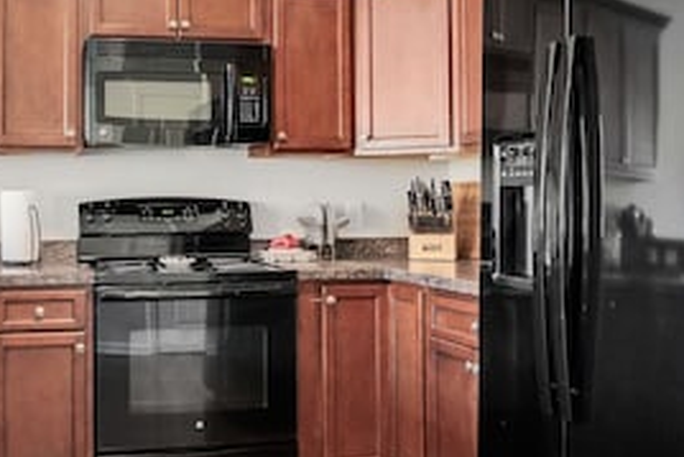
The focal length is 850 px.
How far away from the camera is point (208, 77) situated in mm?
3400

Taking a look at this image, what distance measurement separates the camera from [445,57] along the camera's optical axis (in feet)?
11.6

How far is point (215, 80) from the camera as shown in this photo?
341cm

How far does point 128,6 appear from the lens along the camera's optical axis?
3287 millimetres

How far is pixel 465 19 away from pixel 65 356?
2.03m

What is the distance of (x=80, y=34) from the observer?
327 cm

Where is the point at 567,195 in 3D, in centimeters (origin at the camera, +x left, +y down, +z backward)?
(-46, -7, -191)

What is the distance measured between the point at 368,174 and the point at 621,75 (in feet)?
7.55

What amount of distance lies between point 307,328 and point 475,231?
0.99m

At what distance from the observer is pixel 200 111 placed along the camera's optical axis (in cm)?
340

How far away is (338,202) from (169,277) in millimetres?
1131

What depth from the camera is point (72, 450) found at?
3040mm

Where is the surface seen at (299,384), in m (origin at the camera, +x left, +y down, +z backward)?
(0.17, 0.59, -3.33)

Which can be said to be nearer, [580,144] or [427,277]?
[580,144]

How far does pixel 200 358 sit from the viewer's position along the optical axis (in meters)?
3.17

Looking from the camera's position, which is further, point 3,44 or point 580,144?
point 3,44

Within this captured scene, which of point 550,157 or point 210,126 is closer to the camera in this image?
point 550,157

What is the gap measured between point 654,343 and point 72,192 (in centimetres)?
254

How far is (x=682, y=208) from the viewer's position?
168 centimetres

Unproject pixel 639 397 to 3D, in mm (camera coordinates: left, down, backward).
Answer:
(-560, 323, -1807)

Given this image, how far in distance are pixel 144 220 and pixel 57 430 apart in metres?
1.00
